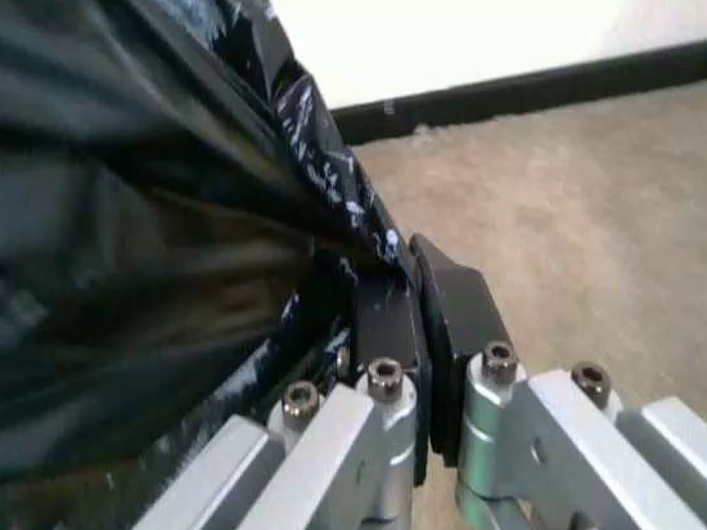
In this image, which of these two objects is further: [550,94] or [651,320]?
[550,94]

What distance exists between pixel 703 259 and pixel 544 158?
0.204 meters

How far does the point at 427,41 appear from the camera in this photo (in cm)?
51.9

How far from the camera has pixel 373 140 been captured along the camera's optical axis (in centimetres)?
62.0

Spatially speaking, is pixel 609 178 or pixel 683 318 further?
pixel 609 178

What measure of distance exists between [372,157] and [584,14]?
303 millimetres

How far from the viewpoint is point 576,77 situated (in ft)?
1.862

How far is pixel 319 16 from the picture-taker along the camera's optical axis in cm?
48.9

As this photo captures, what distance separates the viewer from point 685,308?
46.3cm

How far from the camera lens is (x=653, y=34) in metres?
0.525

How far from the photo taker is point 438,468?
423mm

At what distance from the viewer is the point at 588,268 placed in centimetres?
50.0

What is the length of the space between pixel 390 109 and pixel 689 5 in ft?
1.255

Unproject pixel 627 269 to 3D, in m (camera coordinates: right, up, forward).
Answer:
(0.331, -0.004, 0.492)

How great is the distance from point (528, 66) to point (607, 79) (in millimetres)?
120

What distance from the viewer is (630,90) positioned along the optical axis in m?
0.583

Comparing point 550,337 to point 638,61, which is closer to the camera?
point 550,337

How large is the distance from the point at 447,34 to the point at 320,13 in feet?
0.520

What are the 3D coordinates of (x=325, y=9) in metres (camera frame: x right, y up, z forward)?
(-0.032, 0.224, 0.484)

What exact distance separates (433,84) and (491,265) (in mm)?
201

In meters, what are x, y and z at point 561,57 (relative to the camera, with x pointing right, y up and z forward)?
(0.276, 0.207, 0.543)
